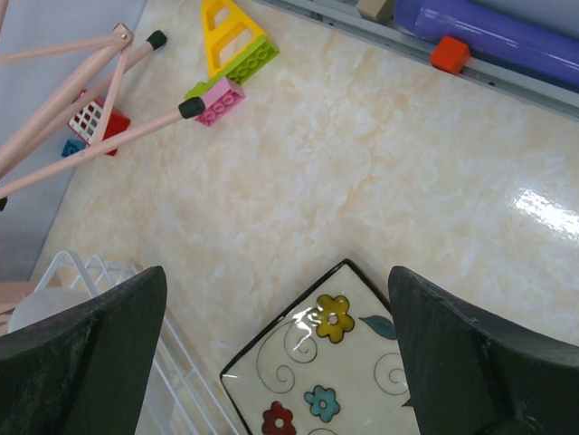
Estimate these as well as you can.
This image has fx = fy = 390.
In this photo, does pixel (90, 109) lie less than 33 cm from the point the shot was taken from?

No.

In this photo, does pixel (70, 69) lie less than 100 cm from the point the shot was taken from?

Yes.

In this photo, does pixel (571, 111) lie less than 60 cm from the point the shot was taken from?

Yes.

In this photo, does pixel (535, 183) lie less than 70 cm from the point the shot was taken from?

Yes.

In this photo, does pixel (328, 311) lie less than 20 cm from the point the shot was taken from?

No.

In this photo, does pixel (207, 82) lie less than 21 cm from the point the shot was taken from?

No.

